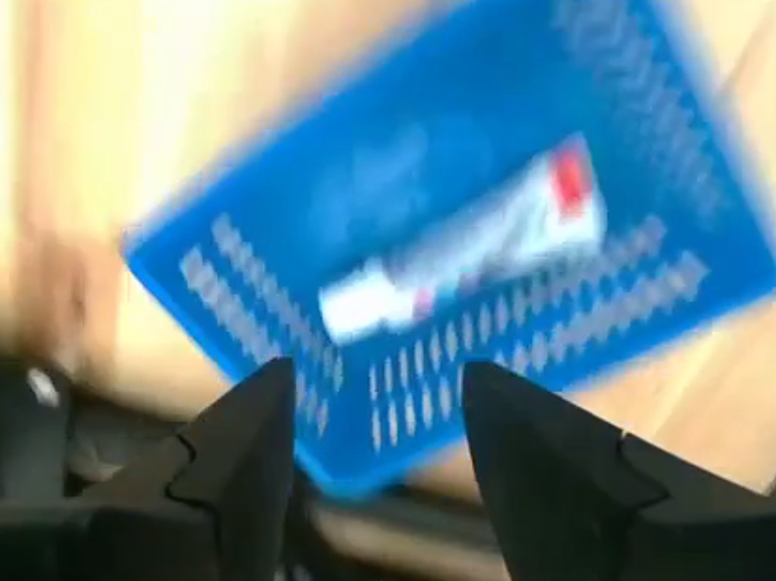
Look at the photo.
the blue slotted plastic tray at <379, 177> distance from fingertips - 0.118 metres
